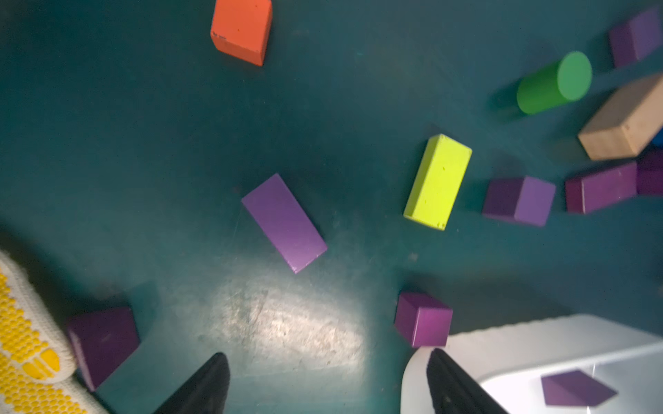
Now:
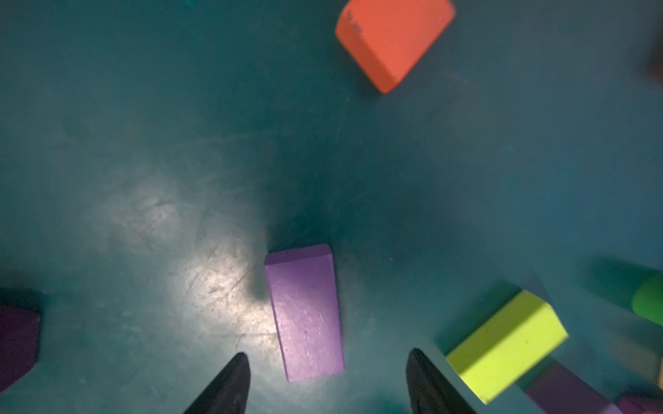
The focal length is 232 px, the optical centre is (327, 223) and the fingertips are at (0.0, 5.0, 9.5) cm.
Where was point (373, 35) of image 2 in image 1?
[233, 37]
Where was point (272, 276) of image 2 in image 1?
[249, 205]
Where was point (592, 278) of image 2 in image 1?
[485, 111]
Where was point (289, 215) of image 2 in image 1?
[245, 168]
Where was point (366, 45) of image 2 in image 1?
[232, 44]
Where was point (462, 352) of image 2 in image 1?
[410, 202]
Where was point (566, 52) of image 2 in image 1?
out of view
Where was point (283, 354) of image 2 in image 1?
[284, 257]
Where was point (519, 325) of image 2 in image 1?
[431, 159]
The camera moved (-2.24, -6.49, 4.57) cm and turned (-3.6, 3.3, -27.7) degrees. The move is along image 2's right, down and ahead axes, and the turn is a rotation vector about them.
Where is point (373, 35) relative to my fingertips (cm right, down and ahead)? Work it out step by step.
Same point in image 1: (233, 37)
Lens distortion: small, but non-square pixels can throw off triangulation
Depth by eye ≈ 7.9 cm
Right of the camera ≈ 1.6 cm
Down from the camera ≈ -6.0 cm
From the fingertips = (right, down, depth) - fingertips = (1.6, -6.0, 7.9) - (0.0, 5.0, 9.5) = (1.6, -11.0, -1.6) cm
Would closing now pinch that exact spot? no
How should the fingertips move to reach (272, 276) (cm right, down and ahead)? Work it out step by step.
Same point in image 1: (249, 205)
Lens distortion: small
Without the rotation = (249, 205) rotated by (3.6, -3.3, 27.7) degrees = (255, 152)
Shift in y = 152 - 276 = -124 px
Pixels from centre = 152 - 223 = -71 px
Depth = (focal length × move down - pixels from centre × move ahead) / shift = (232 × (-6.49) - (-71) × 4.57) / (-124) = (-1505.68 - (-324.47)) / (-124) = -1181.21 / (-124) = 9.5 cm
Right of the camera = (x - centre x) × depth / focal length = (272 - 327) × 9.5 / 232 = -2.3 cm
Down from the camera = (y - centre y) × depth / focal length = (276 - 223) × 9.5 / 232 = 2.2 cm
From the fingertips = (right, down, depth) - fingertips = (-2.3, 2.2, 9.5) - (0.0, 5.0, 9.5) = (-2.3, -2.8, 0.0) cm
Would closing now pinch that exact spot? no
